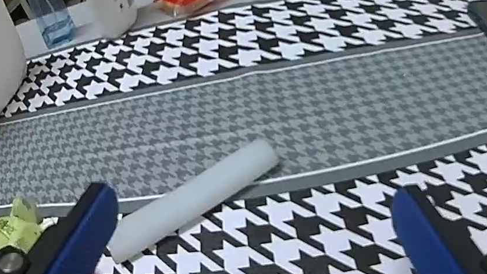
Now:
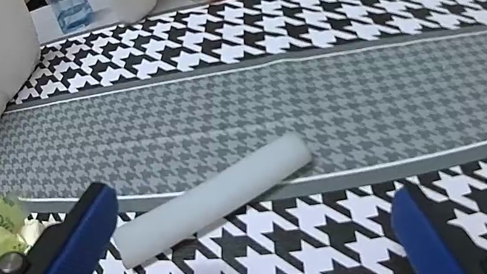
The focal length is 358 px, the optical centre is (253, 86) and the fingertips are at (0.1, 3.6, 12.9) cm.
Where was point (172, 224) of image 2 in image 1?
[155, 223]
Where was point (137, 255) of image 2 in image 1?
[124, 251]
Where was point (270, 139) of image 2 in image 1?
[242, 144]
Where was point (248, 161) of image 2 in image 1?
[222, 165]
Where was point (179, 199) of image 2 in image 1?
[161, 200]
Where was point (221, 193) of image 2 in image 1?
[198, 194]
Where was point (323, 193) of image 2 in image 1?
[290, 192]
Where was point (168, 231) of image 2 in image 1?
[152, 229]
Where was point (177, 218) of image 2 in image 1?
[159, 217]
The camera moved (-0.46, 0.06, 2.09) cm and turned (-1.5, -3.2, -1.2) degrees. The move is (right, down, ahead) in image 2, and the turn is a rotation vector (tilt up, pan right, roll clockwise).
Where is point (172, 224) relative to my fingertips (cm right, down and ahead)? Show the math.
Same point in image 1: (155, 223)
Lens distortion: noticeable, but triangulation still works here
Without the rotation = (155, 223) rotated by (1.5, 3.2, 1.2) degrees = (174, 209)
Shift in y = 209 - 224 = -15 px
Pixels from centre = 209 - 86 = 123 px
Depth = (focal length × move down - pixels from centre × move ahead) / shift = (358 × 0.06 - 123 × 2.09) / (-15) = (21.48 - 257.07) / (-15) = -235.59 / (-15) = 15.7 cm
Right of the camera ≈ -3.8 cm
Down from the camera ≈ 6.5 cm
Offset = (right, down, depth) - fingertips = (-3.8, 6.5, 15.7) - (0.1, 3.6, 12.9) = (-3.9, 2.9, 2.8) cm
Between the fingers? no
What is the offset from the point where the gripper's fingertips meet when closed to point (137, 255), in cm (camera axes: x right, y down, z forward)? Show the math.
Same point in image 1: (124, 251)
Lens distortion: noticeable, but triangulation still works here
Without the rotation = (124, 251) rotated by (1.5, 3.2, 1.2) degrees = (144, 234)
Shift in y = 234 - 255 = -21 px
Pixels from centre = 234 - 86 = 148 px
Depth = (focal length × move down - pixels from centre × move ahead) / shift = (358 × 0.06 - 148 × 2.09) / (-21) = (21.48 - 309.32) / (-21) = -287.84 / (-21) = 13.7 cm
Right of the camera ≈ -5.0 cm
Down from the camera ≈ 7.3 cm
Offset = (right, down, depth) - fingertips = (-5.0, 7.3, 13.7) - (0.1, 3.6, 12.9) = (-5.1, 3.7, 0.8) cm
Between the fingers? no
